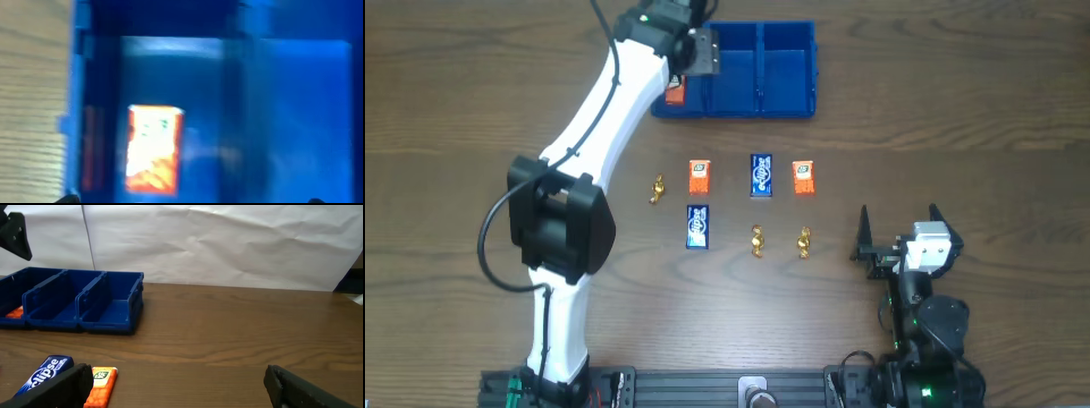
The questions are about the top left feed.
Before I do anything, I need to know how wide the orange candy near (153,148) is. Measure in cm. 3.9 centimeters.
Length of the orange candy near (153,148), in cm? 6.5 centimeters.
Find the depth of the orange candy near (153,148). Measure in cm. 22.3 centimeters.
